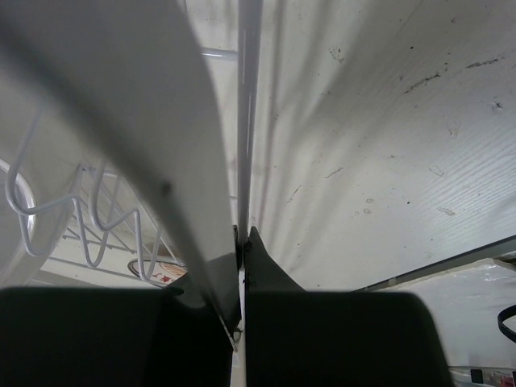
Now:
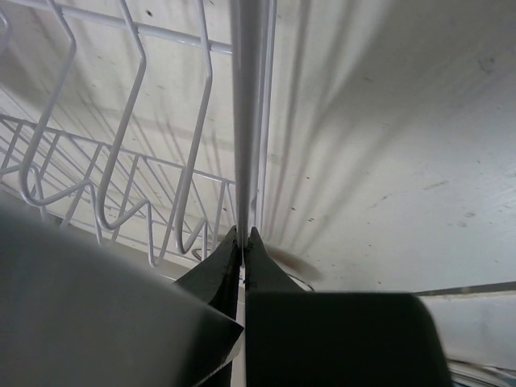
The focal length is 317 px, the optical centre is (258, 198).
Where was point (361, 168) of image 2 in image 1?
[270, 161]
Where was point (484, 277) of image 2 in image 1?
[402, 265]
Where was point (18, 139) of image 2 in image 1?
out of view
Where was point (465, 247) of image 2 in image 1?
[377, 234]
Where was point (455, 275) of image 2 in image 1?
[379, 266]
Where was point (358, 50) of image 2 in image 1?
[237, 49]
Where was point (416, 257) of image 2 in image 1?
[341, 251]
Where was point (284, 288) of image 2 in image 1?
on the gripper
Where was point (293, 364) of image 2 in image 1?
on the gripper
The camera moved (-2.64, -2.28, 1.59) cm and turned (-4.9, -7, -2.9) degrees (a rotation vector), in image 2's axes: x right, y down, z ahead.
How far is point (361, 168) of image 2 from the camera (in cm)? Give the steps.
Match in image 1: (270, 161)
Lens distortion: small
With the camera's turn undone = (270, 161) rotated by (4.9, 7, 2.9) degrees = (312, 134)
Parallax in x = 312 - 361 = -49 px
Pixels from centre = 312 - 258 = 54 px
Depth = (focal length × move right - pixels from centre × move ahead) / parallax = (317 × (-2.64) - 54 × 1.59) / (-49) = (-836.88 - 85.86) / (-49) = -922.74 / (-49) = 18.8 cm
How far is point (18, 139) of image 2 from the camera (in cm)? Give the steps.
Match in image 1: out of view, so can't triangulate
Estimated depth ≈ 31.5 cm
